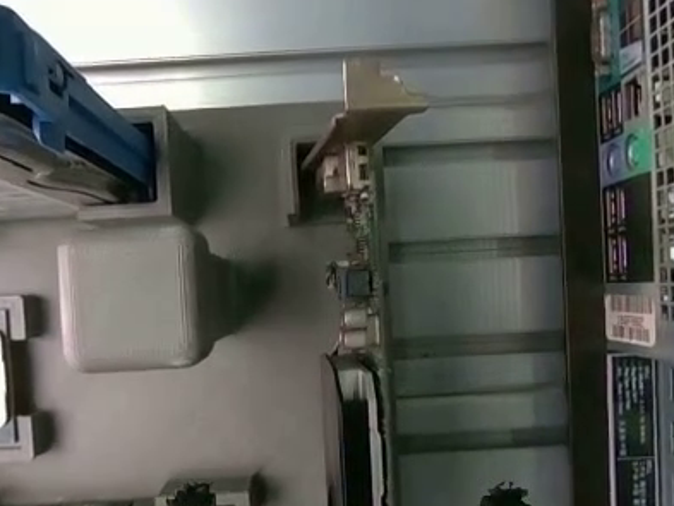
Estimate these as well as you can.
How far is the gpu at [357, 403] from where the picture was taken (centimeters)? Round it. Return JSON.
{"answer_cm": 20}
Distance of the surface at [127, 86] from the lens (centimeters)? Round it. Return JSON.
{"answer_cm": 28}
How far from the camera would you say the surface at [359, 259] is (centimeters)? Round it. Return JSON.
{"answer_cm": 22}
